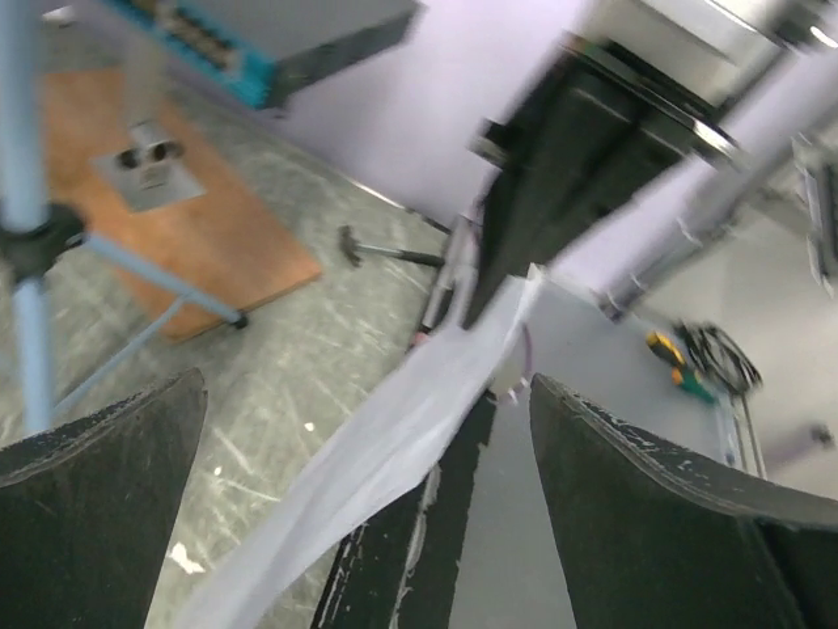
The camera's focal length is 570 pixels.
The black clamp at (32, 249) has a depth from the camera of 12.0 inches.
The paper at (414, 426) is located 3.9 inches from the end effector's fingertips.
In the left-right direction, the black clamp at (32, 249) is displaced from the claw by 7.4 inches left.
